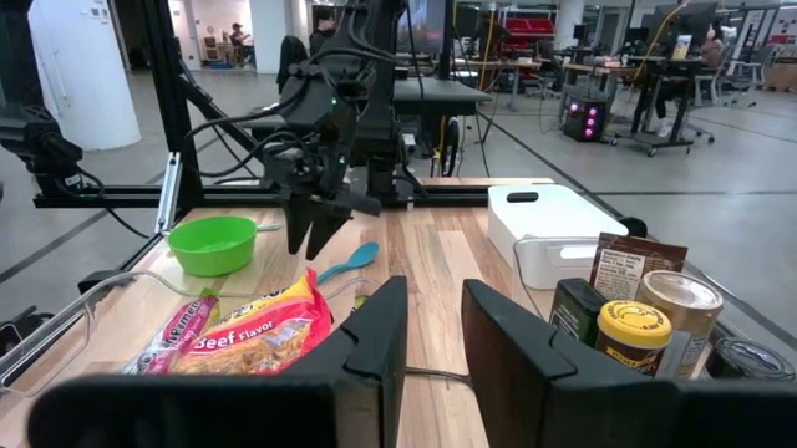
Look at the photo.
[INFO] the yellow-lidded jar located at <635, 325> L/R of the gripper: Right.
[INFO] the ramen packet located at <253, 342> distance (gripper tips): 19.7 centimeters.
[INFO] Camera frame vertical offset sign from the tool axis for the yellow-lidded jar located at <635, 325>: Down.
[INFO] the yellow-lidded jar located at <635, 325> offset from the jaw tips along pointing direction: 16.0 centimeters.
